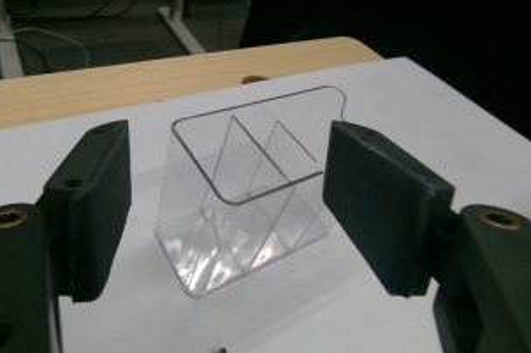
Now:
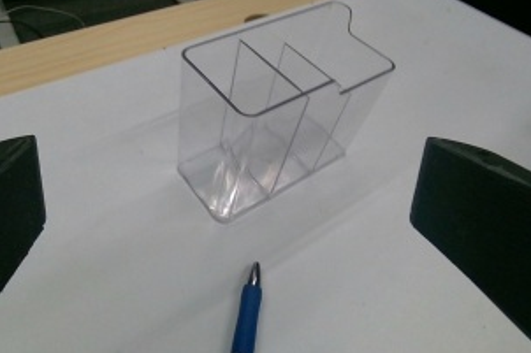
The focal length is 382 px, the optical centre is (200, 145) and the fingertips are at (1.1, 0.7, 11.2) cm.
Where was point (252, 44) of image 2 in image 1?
[243, 121]
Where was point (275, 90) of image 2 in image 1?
[259, 173]
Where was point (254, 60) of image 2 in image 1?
[243, 138]
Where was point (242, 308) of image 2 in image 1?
out of view
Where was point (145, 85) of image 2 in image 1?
[134, 137]
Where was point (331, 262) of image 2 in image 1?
out of view
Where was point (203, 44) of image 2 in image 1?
[194, 118]
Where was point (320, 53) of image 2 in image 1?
[311, 134]
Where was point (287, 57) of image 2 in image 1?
[277, 135]
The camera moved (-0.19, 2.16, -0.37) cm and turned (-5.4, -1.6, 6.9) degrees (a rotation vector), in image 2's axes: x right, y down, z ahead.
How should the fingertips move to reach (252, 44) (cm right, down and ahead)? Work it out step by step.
In image 1: (243, 121)
Lens distortion: small
With the camera's turn undone = (243, 121) rotated by (5.4, 1.6, -6.9) degrees = (249, 79)
Shift in y = 79 − 44 = 35 px
Pixels from centre = 79 − 145 = -66 px
Depth = (focal length × move down − pixels from centre × move ahead) / shift = (382 × 2.16 − (-66) × (-0.37)) / 35 = (825.12 − 24.42) / 35 = 800.7 / 35 = 22.9 cm
Right of the camera = (x − centre x) × depth / focal length = (252 − 200) × 22.9 / 382 = 3.1 cm
Down from the camera = (y − centre y) × depth / focal length = (44 − 145) × 22.9 / 382 = -6.1 cm
From the fingertips = (right, down, depth) − fingertips = (3.1, -6.1, 22.9) − (1.1, 0.7, 11.2) = (2.0, -6.8, 11.7) cm
Between the fingers? no
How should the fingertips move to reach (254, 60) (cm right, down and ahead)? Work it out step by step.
In image 1: (243, 138)
Lens distortion: small
With the camera's turn undone = (243, 138) rotated by (5.4, 1.6, -6.9) degrees = (251, 96)
Shift in y = 96 − 60 = 36 px
Pixels from centre = 96 − 145 = -49 px
Depth = (focal length × move down − pixels from centre × move ahead) / shift = (382 × 2.16 − (-49) × (-0.37)) / 36 = (825.12 − 18.13) / 36 = 806.99 / 36 = 22.4 cm
Right of the camera = (x − centre x) × depth / focal length = (254 − 200) × 22.4 / 382 = 3.2 cm
Down from the camera = (y − centre y) × depth / focal length = (60 − 145) × 22.4 / 382 = -5.0 cm
From the fingertips = (right, down, depth) − fingertips = (3.2, -5.0, 22.4) − (1.1, 0.7, 11.2) = (2.1, -5.7, 11.2) cm
Between the fingers? no
